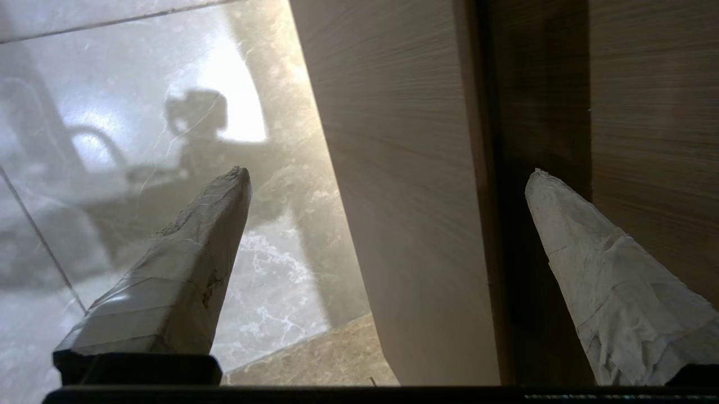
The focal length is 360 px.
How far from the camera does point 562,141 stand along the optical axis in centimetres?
12.8

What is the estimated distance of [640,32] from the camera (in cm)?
9.1

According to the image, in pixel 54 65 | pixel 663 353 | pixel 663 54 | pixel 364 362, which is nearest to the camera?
pixel 663 353

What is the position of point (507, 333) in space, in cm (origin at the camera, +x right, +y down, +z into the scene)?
(7.3, 6.6, 18.0)

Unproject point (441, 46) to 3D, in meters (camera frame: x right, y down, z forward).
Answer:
(0.031, -0.060, 0.139)

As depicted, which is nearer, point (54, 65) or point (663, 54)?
point (663, 54)

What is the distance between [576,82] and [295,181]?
53.2 cm

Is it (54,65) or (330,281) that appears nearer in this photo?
(54,65)

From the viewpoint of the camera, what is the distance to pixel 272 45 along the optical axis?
0.555m

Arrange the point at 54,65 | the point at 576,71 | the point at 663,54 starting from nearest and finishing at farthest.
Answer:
the point at 663,54 < the point at 576,71 < the point at 54,65

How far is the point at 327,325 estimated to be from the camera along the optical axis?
69.7 centimetres

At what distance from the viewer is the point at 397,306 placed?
0.326 meters

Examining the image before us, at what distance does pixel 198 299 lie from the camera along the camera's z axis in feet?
0.263

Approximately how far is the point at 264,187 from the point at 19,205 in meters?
0.332

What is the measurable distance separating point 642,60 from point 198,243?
0.120m

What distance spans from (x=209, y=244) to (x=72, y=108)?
0.556m

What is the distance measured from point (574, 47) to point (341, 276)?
0.610m

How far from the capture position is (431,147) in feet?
0.561

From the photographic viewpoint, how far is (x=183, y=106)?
0.534 metres

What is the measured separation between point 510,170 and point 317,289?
1.847 ft

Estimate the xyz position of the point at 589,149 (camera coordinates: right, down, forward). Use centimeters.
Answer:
(7.5, -1.7, 11.8)

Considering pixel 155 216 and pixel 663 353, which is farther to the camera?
pixel 155 216

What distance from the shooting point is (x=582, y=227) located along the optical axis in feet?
0.300
